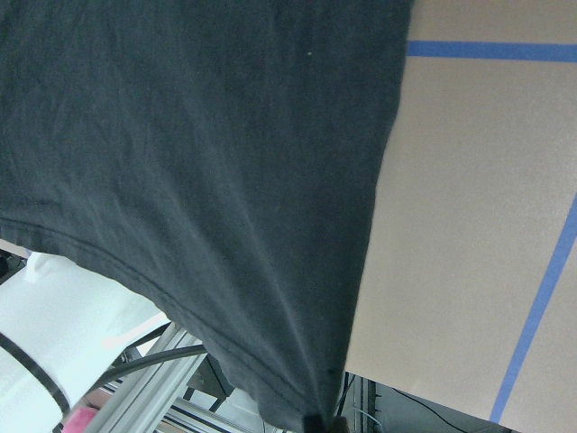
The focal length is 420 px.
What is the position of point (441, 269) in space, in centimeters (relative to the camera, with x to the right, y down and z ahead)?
(13.2, 4.7, 36.3)

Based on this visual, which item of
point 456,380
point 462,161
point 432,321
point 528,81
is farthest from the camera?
point 456,380

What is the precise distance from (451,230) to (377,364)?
21.9 centimetres

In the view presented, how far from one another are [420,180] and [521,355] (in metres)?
0.193

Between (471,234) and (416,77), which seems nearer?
(416,77)

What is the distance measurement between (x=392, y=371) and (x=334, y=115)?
0.315 metres

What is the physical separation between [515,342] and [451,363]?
7.6 cm

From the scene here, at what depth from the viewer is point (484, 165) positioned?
0.969 feet

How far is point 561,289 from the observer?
0.320m

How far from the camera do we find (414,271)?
0.377 meters

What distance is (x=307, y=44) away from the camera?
283mm

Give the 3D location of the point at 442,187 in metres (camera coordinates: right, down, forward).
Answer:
(0.117, -0.021, 0.319)

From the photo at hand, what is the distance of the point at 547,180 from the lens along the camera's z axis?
282 millimetres

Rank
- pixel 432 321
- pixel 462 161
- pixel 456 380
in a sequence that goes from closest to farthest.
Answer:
pixel 462 161 → pixel 432 321 → pixel 456 380

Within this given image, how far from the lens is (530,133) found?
27.0 centimetres

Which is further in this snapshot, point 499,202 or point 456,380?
point 456,380

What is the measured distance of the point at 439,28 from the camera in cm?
25.8

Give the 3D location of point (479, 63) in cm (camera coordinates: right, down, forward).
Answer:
(11.8, -9.4, 25.9)

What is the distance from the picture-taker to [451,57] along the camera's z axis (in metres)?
0.264

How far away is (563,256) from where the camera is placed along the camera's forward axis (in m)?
0.306

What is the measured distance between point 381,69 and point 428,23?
41 mm

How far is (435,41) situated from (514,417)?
1.231 ft

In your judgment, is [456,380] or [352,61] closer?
[352,61]
